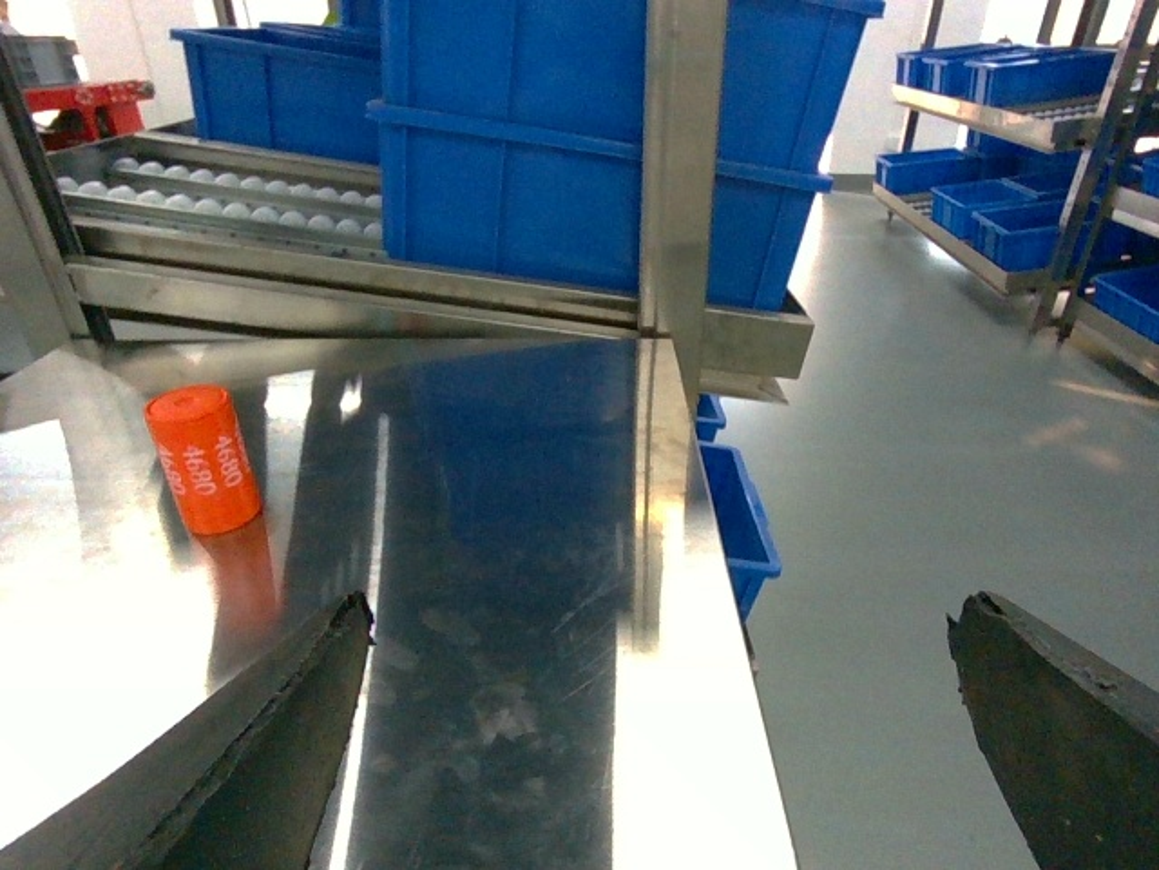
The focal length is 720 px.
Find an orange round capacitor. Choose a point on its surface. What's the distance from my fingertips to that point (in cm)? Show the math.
Where the fingertips would meet: pixel (656, 613), depth: about 10.1 cm
Orange round capacitor: pixel (191, 421), depth: about 41.7 cm
Ahead = object depth - fingertip depth = 41.7 - 10.1 = 31.6 cm
Right of the fingertips: about -24.3 cm
Down from the fingertips: about -4.0 cm
Distance = sqrt(ahead^2 + right^2 + down^2) = sqrt(31.6^2 + (-24.3)^2 + (-4.0)^2) = 40.1 cm
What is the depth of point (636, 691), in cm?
35.2
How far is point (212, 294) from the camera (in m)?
0.734
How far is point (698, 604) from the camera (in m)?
0.406
